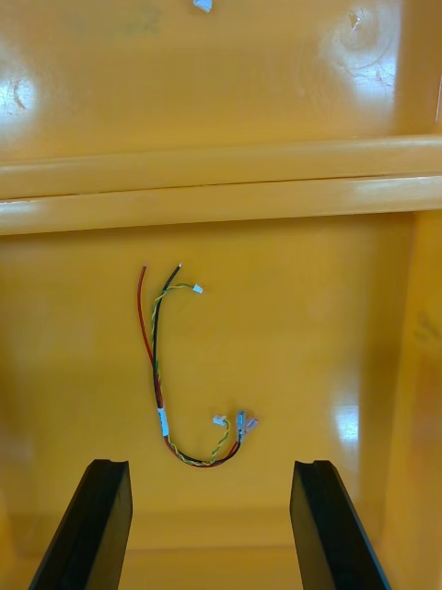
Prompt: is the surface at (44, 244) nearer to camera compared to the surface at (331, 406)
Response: Yep.

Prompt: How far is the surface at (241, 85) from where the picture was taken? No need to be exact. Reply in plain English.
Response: 0.20m, roughly.

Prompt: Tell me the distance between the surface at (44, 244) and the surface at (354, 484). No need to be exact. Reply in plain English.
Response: I get 0.28m.

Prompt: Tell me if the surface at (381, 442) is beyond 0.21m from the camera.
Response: Yep.

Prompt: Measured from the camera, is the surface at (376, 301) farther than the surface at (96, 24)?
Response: Yep.

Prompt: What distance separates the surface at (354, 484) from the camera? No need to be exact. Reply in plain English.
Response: Estimated at 0.28m.

